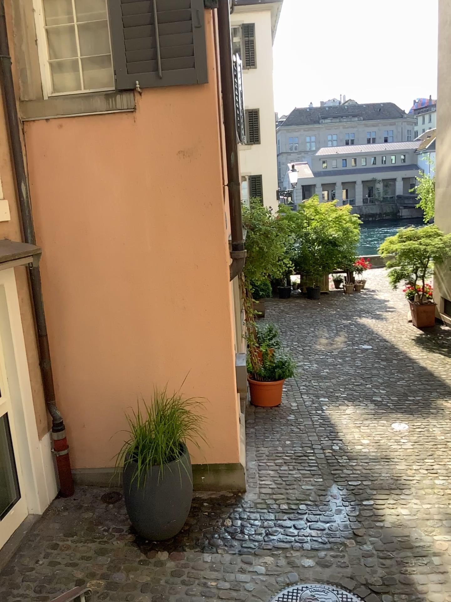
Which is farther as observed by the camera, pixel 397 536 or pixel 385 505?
pixel 385 505

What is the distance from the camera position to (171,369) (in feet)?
14.6

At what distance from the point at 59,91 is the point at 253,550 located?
408 cm

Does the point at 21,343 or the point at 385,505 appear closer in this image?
the point at 21,343

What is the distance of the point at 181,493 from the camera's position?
12.6 ft

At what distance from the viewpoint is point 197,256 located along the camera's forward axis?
4219mm

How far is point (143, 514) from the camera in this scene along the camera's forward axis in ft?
12.4

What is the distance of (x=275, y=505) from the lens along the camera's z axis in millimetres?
4316

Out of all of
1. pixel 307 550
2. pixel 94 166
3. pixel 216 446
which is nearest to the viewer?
pixel 307 550

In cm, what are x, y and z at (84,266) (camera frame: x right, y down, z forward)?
(-124, -29, 434)

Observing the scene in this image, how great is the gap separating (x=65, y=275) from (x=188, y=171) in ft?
4.60

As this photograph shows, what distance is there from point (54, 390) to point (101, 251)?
137cm

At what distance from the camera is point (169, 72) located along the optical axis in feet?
12.7

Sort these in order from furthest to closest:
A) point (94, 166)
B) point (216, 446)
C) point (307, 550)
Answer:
point (216, 446)
point (94, 166)
point (307, 550)

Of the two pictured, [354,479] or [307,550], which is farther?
[354,479]

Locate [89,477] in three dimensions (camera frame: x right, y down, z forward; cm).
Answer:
(-128, 165, 463)

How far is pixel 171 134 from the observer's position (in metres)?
4.04

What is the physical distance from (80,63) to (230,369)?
2938mm

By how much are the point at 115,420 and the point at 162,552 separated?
1.26 meters

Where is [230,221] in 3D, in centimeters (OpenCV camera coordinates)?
(3, -68, 432)

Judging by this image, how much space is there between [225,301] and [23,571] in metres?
2.51

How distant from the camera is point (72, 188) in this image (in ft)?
13.9

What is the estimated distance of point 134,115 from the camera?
4.06 meters
